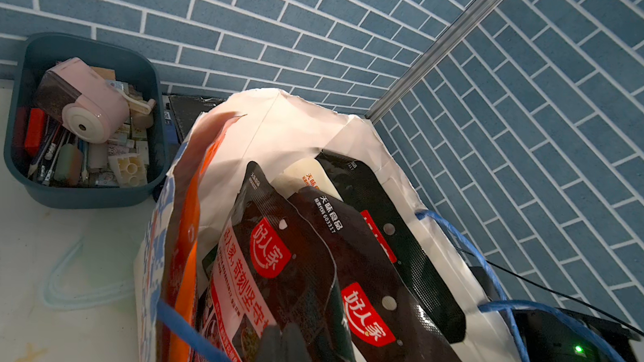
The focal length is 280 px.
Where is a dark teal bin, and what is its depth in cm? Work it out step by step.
Pixel: (50, 48)
Edge pixels: (79, 208), (102, 43)
Size in pixels = sqrt((102 - 79)**2 + (208 - 43)**2) = 167 px
True size ~ 23.7 cm
Depth = focal length * true size / size in pixels = 280 * 23.7 / 167 = 39.7 cm
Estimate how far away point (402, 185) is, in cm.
24.6
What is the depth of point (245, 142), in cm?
22.2
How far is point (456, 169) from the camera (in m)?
0.731
